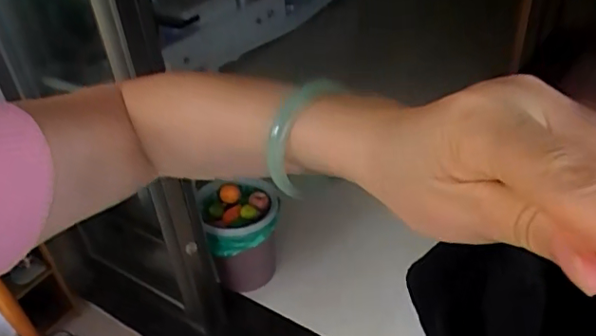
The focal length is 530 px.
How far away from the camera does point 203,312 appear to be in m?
1.58

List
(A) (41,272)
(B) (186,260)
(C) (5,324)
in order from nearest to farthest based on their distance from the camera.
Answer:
(C) (5,324) < (B) (186,260) < (A) (41,272)

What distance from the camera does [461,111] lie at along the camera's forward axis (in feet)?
0.58

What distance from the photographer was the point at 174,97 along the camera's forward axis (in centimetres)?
33.3

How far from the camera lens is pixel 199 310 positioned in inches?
62.26

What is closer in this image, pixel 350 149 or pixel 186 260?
pixel 350 149

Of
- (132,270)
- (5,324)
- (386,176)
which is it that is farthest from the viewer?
(132,270)

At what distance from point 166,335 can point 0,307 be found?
0.56m

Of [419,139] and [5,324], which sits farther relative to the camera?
[5,324]

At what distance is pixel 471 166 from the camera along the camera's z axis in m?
0.18

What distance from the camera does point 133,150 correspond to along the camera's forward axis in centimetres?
35.5

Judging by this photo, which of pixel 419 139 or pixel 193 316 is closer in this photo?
pixel 419 139

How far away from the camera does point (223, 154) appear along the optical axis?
0.33 metres

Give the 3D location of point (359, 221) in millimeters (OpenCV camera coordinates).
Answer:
(182, 159, 1582)

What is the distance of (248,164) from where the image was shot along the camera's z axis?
0.32 meters

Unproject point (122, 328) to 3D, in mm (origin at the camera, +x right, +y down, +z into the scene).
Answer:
(-549, 504, 1670)

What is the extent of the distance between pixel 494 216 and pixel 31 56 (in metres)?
1.47

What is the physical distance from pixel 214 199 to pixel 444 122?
157.0 centimetres

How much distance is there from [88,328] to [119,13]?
3.513 ft

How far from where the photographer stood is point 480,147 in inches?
6.68

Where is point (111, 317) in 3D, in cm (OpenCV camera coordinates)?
(-59.5, 47.7, 169.9)

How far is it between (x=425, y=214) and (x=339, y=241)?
4.681 ft
